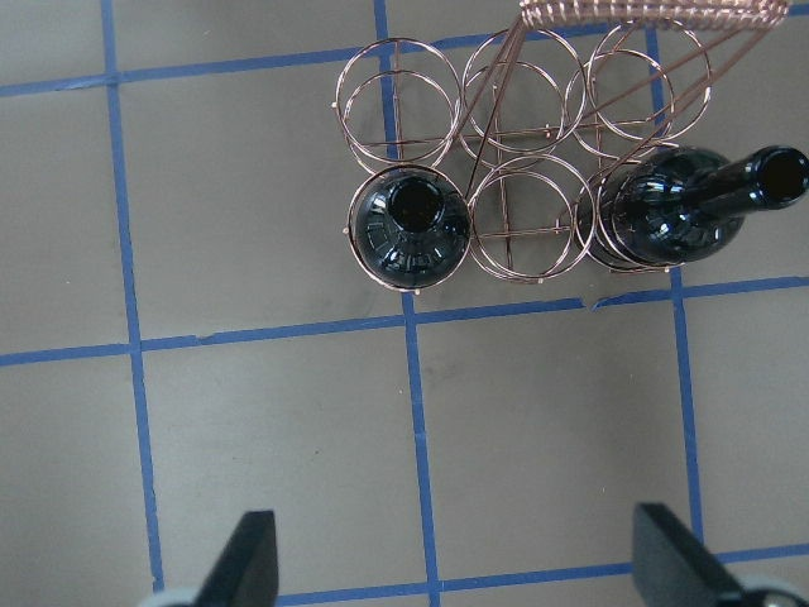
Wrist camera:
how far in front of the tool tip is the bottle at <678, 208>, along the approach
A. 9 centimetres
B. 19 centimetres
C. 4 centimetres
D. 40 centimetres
B
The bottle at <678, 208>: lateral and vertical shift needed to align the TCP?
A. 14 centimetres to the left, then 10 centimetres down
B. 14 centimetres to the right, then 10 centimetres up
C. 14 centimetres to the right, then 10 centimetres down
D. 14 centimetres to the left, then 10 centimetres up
B
